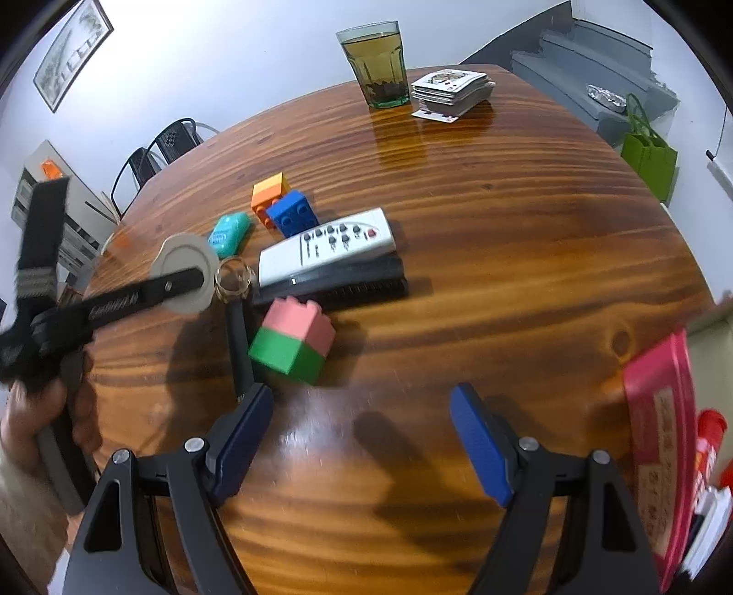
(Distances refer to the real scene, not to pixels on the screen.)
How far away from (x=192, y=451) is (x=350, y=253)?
152mm

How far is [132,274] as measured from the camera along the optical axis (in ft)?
1.06

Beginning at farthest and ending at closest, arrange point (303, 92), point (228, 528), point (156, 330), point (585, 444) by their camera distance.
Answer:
1. point (303, 92)
2. point (156, 330)
3. point (228, 528)
4. point (585, 444)

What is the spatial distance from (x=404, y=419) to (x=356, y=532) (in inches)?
2.78

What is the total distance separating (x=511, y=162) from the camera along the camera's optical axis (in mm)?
211

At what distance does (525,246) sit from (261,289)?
187 mm

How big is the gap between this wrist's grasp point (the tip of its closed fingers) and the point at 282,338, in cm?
5.3

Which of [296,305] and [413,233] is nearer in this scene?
[296,305]

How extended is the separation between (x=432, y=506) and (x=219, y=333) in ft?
0.64

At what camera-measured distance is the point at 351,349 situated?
0.557 ft

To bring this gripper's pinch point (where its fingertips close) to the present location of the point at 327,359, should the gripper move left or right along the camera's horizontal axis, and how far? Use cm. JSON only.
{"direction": "left", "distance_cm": 2.2}

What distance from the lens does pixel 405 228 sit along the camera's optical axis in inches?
8.01

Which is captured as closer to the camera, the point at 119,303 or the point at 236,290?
the point at 119,303

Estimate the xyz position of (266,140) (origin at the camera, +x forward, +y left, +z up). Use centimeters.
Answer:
(37.8, 15.4, 28.2)

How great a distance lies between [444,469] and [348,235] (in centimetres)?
16.0

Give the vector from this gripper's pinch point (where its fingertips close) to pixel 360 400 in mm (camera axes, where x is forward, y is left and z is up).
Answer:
(24, 2, -13)

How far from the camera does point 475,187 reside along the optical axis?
206 mm

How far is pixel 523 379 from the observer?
133 mm

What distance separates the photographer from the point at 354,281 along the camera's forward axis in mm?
161

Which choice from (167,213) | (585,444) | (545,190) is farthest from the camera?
(167,213)

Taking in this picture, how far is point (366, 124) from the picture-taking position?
0.31m

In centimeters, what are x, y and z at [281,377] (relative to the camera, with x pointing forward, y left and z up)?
(17.3, 5.2, -4.2)

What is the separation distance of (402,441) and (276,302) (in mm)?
107

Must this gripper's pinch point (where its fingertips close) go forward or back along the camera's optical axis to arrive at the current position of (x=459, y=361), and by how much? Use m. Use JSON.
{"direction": "forward", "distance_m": 0.019}

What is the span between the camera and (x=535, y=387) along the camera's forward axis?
0.422 feet

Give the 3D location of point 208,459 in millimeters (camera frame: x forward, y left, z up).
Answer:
(68, 47, -44)
